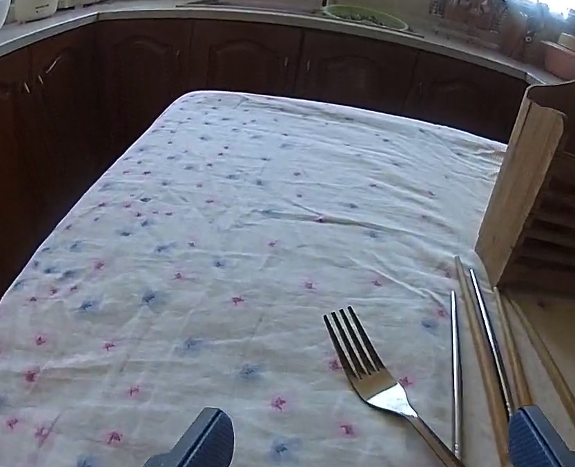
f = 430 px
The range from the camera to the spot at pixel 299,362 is twenty-one centimetres.
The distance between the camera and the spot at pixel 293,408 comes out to nineteen centimetres.
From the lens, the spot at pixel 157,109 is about one hundred thirty-seven centimetres away.
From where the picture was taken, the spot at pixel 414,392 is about twenty centimetres away.
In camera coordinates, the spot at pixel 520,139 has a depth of twenty-seven centimetres.
